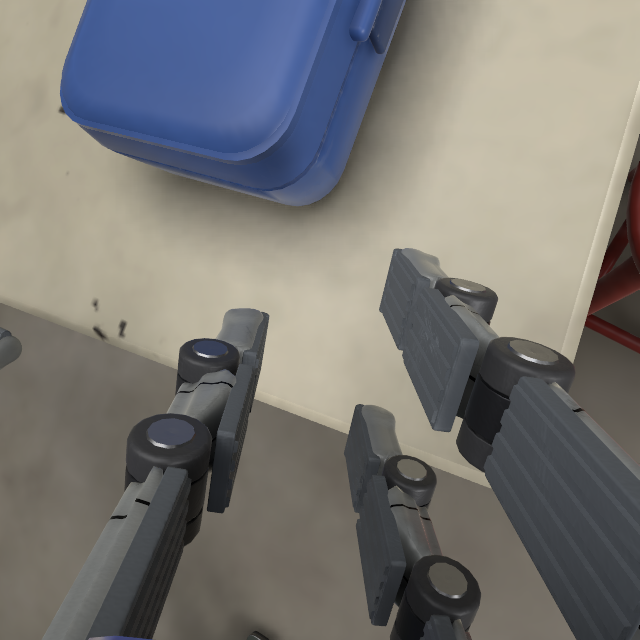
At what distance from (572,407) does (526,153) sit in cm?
18.9

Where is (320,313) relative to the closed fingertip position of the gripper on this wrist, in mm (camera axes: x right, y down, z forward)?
(1, -20, 113)

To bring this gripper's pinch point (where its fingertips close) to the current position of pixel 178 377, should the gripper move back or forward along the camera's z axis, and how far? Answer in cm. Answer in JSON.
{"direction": "back", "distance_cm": 2.0}

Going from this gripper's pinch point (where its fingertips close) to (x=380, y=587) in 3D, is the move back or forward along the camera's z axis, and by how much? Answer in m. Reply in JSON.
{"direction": "back", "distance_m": 0.031}

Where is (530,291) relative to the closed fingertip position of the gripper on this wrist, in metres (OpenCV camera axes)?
(0.092, -0.030, 0.078)

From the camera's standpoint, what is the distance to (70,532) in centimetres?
122.0

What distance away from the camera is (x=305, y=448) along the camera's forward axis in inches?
40.74

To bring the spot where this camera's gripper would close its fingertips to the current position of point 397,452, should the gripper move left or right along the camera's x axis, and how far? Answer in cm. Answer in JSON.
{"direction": "right", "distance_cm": 2.3}

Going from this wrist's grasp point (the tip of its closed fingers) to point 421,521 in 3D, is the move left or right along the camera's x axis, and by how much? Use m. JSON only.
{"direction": "right", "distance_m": 0.026}

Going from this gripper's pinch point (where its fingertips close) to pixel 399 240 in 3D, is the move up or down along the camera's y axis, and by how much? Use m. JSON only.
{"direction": "up", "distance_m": 0.056}

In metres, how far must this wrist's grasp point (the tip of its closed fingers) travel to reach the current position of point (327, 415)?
0.11

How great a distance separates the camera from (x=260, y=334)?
0.14 meters

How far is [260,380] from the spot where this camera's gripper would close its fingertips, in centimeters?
12.4

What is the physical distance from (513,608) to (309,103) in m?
0.93

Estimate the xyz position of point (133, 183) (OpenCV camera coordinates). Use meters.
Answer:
(-0.114, -0.083, 0.316)

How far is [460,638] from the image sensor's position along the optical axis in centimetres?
9.8

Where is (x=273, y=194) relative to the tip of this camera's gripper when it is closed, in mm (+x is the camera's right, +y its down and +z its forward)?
(-21, -75, 92)

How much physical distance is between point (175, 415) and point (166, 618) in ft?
3.97

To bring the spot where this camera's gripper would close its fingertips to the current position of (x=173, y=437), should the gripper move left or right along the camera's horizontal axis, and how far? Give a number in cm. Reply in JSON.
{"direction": "left", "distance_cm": 2.5}

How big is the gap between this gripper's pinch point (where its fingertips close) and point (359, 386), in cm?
10.3
